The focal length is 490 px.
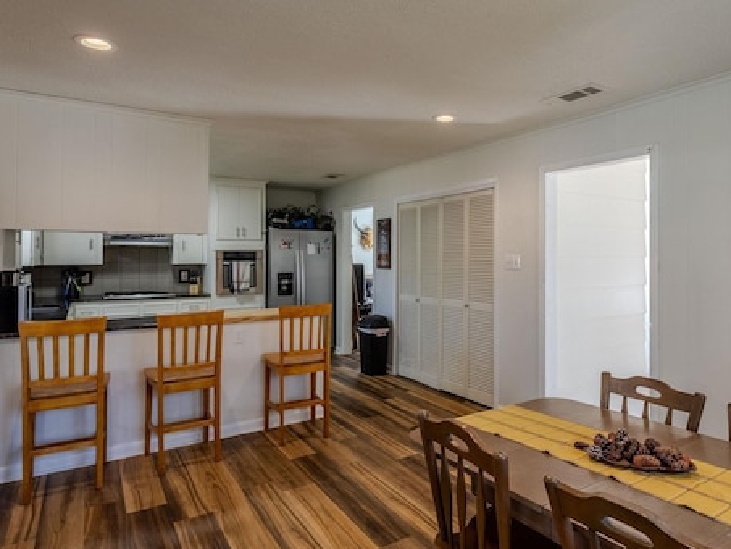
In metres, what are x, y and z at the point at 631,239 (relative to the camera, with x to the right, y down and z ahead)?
(2.42, -0.31, 4.18)

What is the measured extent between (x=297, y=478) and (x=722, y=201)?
3031mm

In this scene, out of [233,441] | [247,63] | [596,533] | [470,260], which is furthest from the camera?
[470,260]

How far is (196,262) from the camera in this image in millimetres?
6319

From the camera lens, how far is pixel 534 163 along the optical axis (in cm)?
379

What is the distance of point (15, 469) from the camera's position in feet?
10.7

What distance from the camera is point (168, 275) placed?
21.2ft

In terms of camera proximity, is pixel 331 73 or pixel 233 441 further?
pixel 233 441

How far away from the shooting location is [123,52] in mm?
2533

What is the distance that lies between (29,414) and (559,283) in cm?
359

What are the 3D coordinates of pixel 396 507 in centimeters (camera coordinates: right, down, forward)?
(18, 128, 274)

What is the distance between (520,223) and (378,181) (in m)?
2.34

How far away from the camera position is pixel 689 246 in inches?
108

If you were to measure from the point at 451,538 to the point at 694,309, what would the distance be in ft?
7.04

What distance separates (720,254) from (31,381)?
4045 millimetres

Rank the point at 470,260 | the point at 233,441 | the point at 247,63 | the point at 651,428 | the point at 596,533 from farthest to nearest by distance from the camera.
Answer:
1. the point at 470,260
2. the point at 233,441
3. the point at 247,63
4. the point at 651,428
5. the point at 596,533

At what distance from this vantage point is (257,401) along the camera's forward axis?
13.2 ft

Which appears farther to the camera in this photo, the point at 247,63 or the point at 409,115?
the point at 409,115

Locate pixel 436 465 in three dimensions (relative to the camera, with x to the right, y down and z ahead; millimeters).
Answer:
(243, 635, 1633)

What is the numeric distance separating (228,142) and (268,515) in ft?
10.2

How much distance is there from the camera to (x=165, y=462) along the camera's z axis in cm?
339

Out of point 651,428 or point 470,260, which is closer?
point 651,428

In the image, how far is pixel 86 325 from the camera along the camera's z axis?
2986mm
